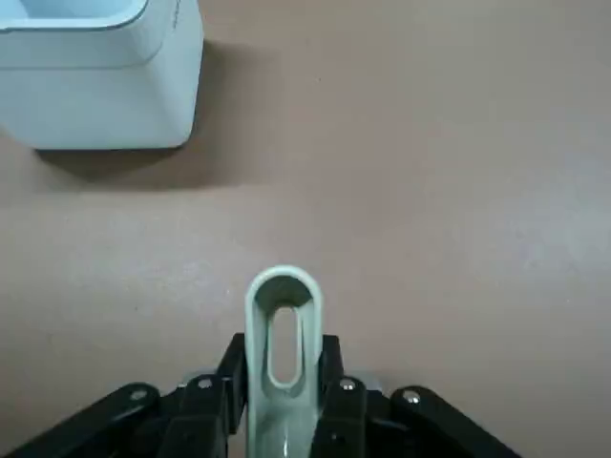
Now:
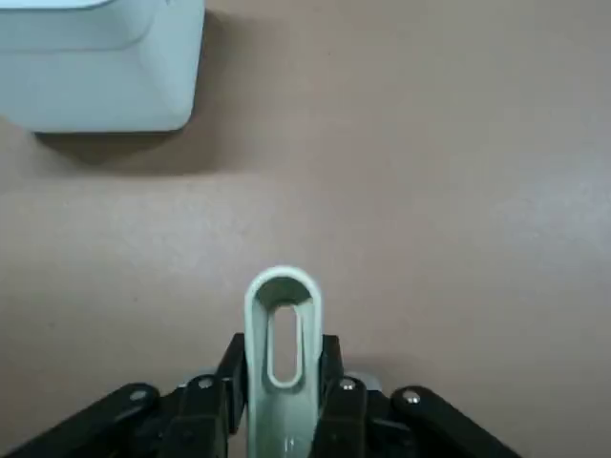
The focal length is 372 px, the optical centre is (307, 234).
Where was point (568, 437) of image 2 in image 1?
[562, 436]
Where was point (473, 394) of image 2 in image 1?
[469, 396]
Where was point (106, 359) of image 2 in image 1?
[103, 370]
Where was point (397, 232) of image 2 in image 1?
[390, 241]
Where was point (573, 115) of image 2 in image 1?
[546, 135]
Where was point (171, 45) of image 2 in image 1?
[175, 67]
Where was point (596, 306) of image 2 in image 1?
[579, 309]
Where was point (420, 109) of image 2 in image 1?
[407, 129]
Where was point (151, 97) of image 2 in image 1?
[154, 115]
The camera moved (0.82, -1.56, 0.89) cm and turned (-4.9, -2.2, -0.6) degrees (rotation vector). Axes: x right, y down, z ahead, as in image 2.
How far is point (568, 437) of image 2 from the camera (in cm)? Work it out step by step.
In image 1: (562, 436)
Lens distortion: small
With the camera's turn undone = (562, 436) rotated by (4.9, 2.2, 0.6) degrees = (570, 404)
Shift in y = 404 - 437 = -33 px
Pixels from centre = 404 - 234 = 170 px
Depth = (focal length * move down - pixels from centre * move ahead) / shift = (372 * (-1.56) - 170 * 0.89) / (-33) = (-580.32 - 151.3) / (-33) = -731.62 / (-33) = 22.2 cm
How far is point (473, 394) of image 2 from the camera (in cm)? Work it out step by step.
In image 1: (469, 396)
Lens distortion: small
With the camera's turn undone = (469, 396) rotated by (4.9, 2.2, 0.6) degrees = (479, 364)
Shift in y = 364 - 394 = -30 px
Pixels from centre = 364 - 234 = 130 px
Depth = (focal length * move down - pixels from centre * move ahead) / shift = (372 * (-1.56) - 130 * 0.89) / (-30) = (-580.32 - 115.7) / (-30) = -696.02 / (-30) = 23.2 cm
